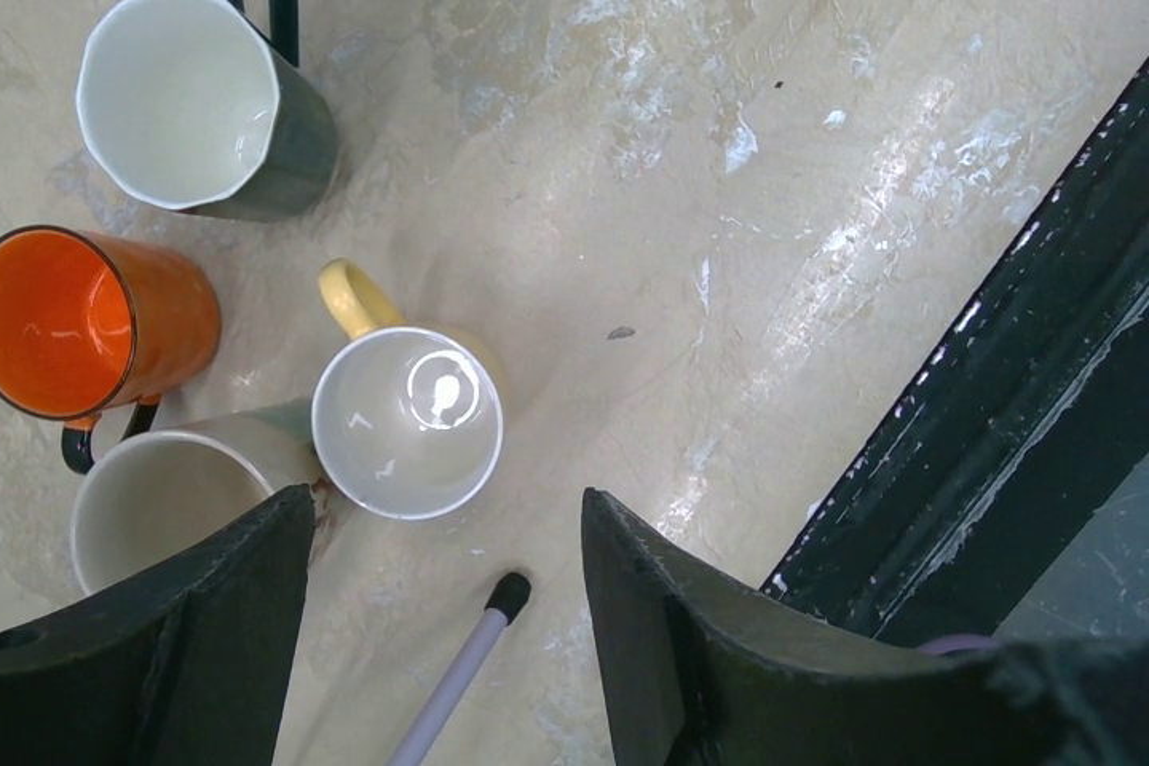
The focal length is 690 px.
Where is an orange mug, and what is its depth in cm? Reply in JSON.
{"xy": [67, 319], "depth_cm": 37.6}
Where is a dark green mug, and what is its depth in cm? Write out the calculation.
Position in the image: (195, 104)
Edge pixels: (78, 110), (327, 110)
Span in pixels = 327 − 78 = 249 px
Physical span ≈ 10.1 cm
Distance from the camera = focal length × physical span / span in pixels = 690 × 10.1 / 249 = 28.0 cm
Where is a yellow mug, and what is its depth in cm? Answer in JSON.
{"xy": [407, 418], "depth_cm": 38.4}
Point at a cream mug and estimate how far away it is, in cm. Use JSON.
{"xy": [155, 519], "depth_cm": 29.9}
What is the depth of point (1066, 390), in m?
0.339
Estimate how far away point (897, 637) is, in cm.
36.5
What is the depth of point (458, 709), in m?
0.409
